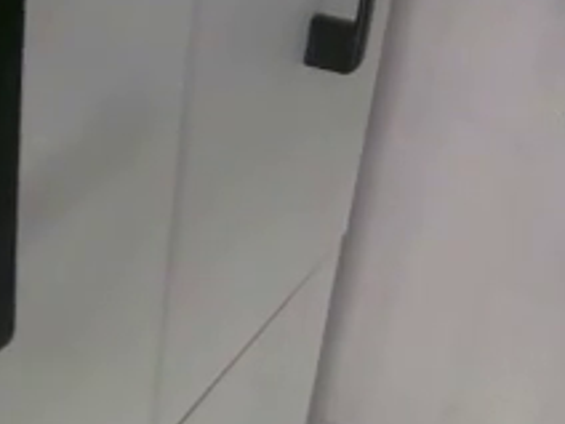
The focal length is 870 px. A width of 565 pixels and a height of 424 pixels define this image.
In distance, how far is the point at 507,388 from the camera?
624 mm

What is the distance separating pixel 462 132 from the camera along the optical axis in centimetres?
56.8

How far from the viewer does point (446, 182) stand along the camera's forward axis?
58.5 cm

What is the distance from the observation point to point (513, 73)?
54.3 cm

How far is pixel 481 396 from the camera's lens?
2.082 ft
